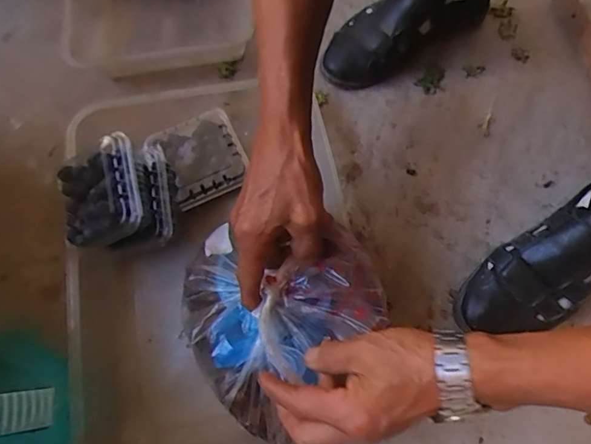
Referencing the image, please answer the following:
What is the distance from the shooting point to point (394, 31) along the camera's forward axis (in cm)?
53.9

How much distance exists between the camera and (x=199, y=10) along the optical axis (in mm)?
630

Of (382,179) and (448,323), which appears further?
(382,179)

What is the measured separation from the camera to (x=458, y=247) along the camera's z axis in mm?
510

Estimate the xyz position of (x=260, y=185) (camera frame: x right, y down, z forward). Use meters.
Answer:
(-0.027, -0.028, 0.333)

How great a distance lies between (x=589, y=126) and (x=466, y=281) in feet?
0.931

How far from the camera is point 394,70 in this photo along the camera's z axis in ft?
1.930

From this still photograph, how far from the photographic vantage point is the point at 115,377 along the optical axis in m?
0.475

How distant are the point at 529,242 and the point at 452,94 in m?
0.238

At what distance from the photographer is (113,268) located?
47.2 centimetres

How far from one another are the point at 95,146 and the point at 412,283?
1.292 feet

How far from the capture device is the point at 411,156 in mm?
549

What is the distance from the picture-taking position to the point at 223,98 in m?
0.545

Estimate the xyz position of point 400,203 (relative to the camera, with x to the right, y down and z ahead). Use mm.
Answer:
(129, -23, 528)

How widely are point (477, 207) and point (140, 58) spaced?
45.9cm

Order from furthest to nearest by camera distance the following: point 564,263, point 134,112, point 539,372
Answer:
point 134,112 → point 564,263 → point 539,372

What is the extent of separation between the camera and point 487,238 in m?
0.513

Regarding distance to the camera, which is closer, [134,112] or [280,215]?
[280,215]

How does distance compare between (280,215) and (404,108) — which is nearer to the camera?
(280,215)

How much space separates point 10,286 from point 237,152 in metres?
0.295

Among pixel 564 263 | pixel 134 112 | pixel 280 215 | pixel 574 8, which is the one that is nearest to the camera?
pixel 280 215

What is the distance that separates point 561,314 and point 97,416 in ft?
1.635

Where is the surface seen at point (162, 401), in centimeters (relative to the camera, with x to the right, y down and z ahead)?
(-13.8, 18.7, 46.0)
